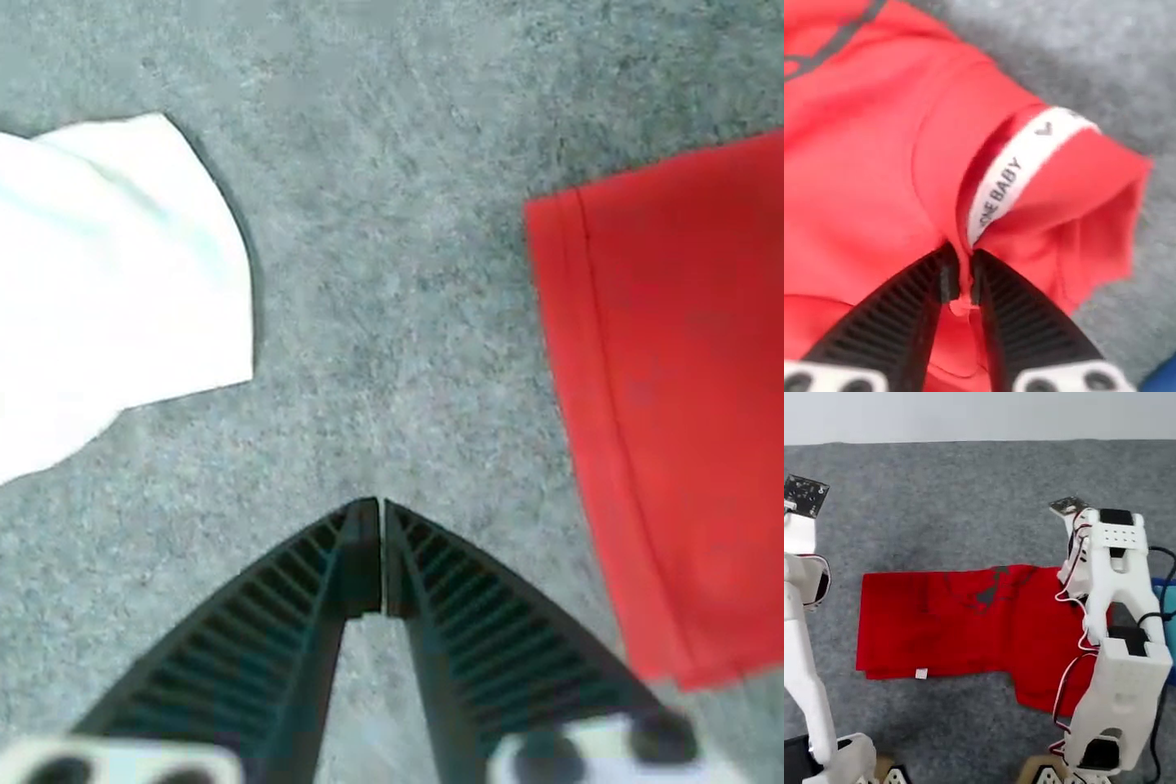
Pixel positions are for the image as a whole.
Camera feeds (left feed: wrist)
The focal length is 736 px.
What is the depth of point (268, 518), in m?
0.248
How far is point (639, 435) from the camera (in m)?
0.213
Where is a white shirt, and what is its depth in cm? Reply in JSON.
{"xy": [64, 294], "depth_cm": 24.1}
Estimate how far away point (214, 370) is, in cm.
24.3
